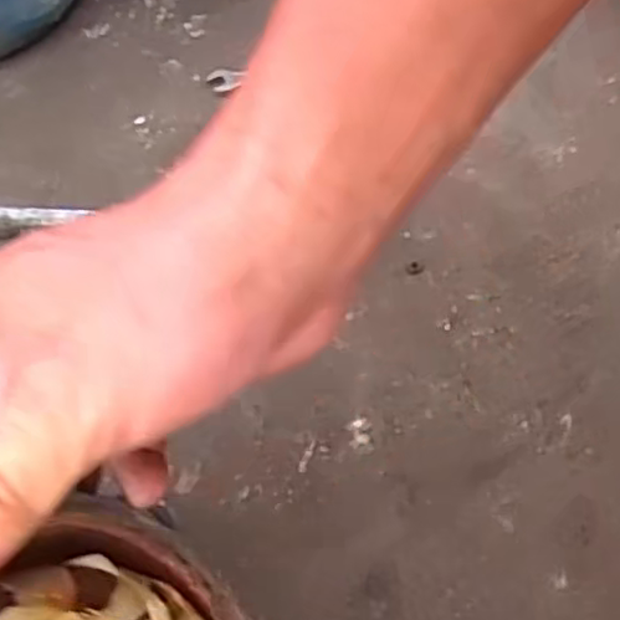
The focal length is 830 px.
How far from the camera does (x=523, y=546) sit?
1.431 ft

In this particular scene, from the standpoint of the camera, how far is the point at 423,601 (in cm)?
41.9

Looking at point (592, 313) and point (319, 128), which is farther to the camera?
point (592, 313)

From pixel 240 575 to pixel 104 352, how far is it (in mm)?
277

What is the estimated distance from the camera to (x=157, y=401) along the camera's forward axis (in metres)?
0.18

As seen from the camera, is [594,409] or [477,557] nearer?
[477,557]

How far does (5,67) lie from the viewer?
2.066 ft

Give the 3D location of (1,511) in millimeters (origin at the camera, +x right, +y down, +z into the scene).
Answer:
(-68, 44, 178)

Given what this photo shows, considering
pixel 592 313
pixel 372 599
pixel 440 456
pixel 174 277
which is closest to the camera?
pixel 174 277

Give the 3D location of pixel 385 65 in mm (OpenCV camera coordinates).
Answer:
(18, -58, 197)

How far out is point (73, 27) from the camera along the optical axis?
666 mm

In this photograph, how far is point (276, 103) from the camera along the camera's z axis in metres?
0.19

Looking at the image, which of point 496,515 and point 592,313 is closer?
point 496,515

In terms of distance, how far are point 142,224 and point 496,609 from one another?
0.31 m

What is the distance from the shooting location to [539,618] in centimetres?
41.5

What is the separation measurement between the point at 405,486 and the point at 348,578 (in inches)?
2.44

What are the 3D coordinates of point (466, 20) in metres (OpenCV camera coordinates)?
(0.037, -0.069, 0.202)

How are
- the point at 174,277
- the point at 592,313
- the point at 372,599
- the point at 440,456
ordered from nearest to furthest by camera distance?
the point at 174,277 < the point at 372,599 < the point at 440,456 < the point at 592,313

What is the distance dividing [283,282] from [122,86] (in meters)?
0.49

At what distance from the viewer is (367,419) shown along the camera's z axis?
0.48m

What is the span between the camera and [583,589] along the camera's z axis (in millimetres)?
425

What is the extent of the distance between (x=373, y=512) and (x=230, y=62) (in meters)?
0.37

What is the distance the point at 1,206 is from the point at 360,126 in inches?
16.34
